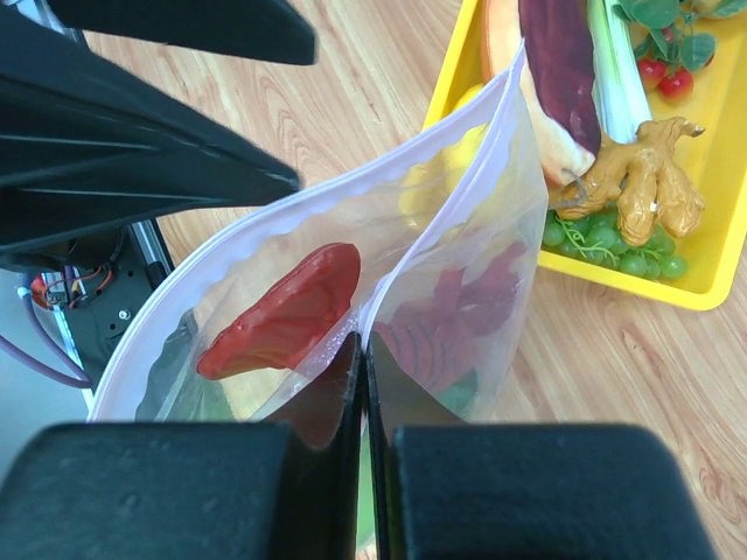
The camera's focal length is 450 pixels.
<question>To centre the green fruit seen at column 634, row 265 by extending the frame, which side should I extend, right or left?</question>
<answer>right</answer>
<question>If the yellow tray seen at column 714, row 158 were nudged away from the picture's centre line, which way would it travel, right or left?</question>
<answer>right</answer>
